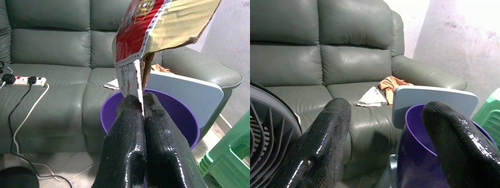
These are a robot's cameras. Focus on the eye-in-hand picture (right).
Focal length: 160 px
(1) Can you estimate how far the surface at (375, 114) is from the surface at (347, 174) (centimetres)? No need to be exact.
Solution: around 35 cm
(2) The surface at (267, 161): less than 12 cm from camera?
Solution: no
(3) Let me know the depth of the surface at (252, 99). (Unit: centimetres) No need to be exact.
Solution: around 17 cm
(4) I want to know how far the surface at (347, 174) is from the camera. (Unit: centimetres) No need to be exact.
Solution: around 83 cm
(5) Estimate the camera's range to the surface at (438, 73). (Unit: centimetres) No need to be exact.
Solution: around 106 cm
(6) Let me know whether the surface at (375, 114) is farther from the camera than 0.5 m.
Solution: yes
